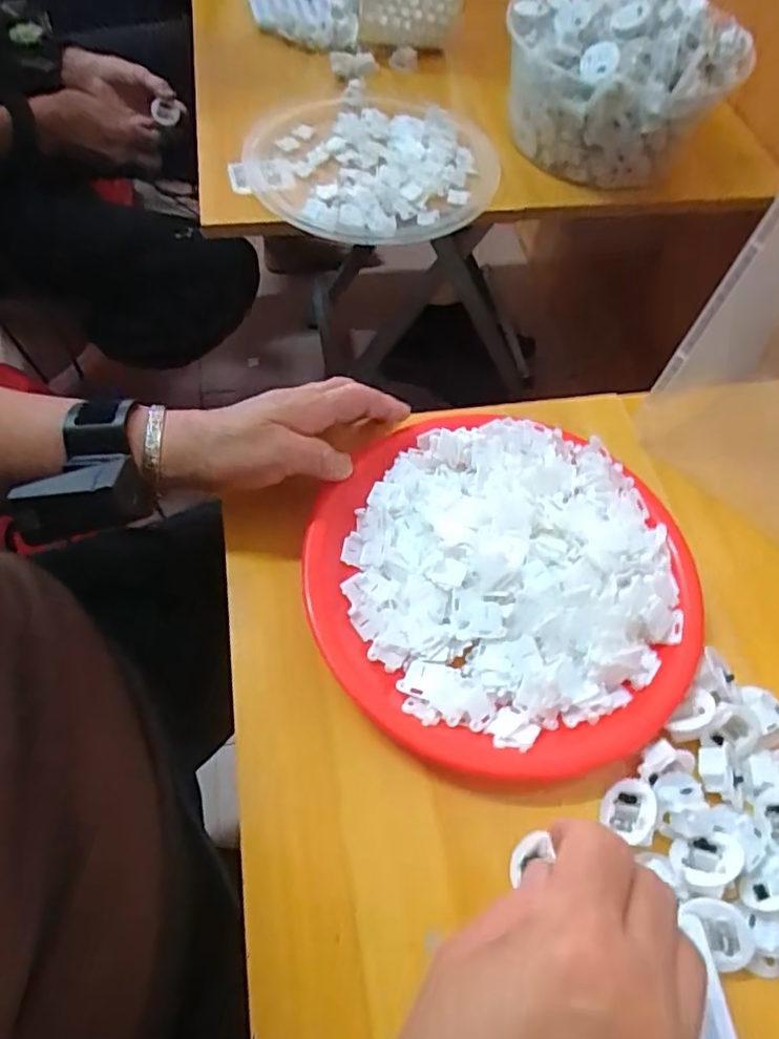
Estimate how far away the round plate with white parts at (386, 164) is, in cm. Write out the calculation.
Edges: (242, 172), (500, 172)
Real span ≈ 24.7 cm
Span in the image = 500 - 242 = 258 px
Focal length ≈ 650 px
Depth = focal length * real span / span in the image = 650 * 24.7 / 258 = 62.2 cm
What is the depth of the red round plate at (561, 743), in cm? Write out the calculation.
Edges: (303, 602), (704, 602)
Real span ≈ 23.7 cm
Span in the image = 704 - 303 = 401 px
Depth = focal length * real span / span in the image = 650 * 23.7 / 401 = 38.4 cm
